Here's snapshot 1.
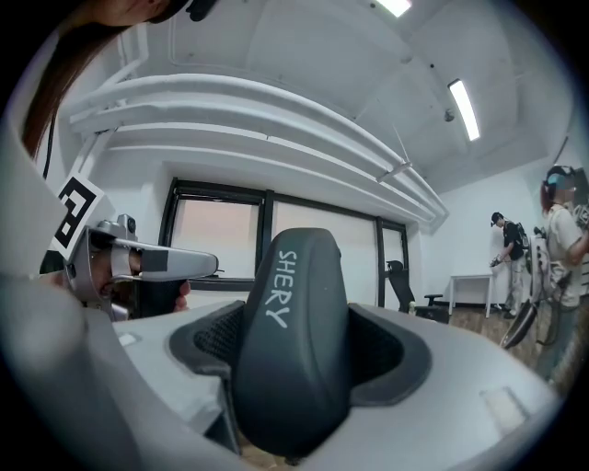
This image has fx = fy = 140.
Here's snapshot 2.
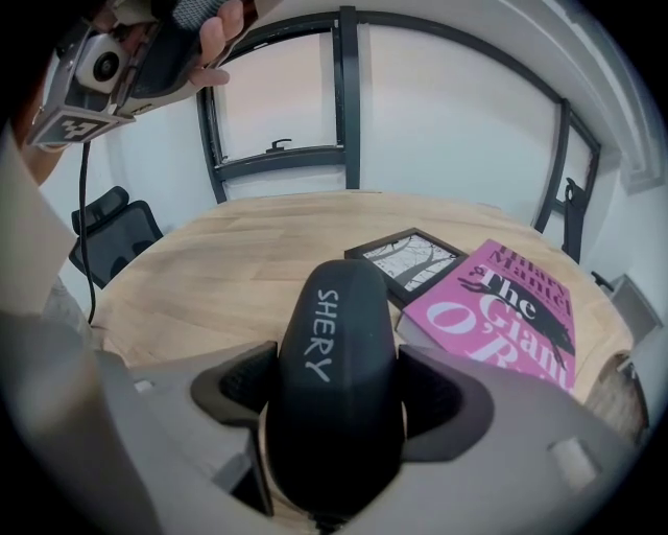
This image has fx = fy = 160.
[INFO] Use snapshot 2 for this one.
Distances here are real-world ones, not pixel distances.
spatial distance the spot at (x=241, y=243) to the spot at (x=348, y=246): 20 centimetres
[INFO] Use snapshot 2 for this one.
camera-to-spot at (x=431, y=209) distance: 40 centimetres
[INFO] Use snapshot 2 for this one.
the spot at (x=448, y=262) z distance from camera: 18 centimetres
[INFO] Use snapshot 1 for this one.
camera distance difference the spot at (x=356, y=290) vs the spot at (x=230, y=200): 51 centimetres
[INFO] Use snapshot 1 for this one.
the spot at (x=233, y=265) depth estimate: 117 centimetres
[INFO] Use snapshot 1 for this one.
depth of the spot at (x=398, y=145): 215 centimetres
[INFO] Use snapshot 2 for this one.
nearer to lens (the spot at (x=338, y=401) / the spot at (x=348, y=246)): The spot at (x=338, y=401)
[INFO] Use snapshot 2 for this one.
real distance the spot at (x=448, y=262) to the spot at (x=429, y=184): 94 centimetres
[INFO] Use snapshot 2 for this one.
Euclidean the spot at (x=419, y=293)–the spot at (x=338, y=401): 12 centimetres
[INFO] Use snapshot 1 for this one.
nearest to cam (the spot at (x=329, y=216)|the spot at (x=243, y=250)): The spot at (x=243, y=250)
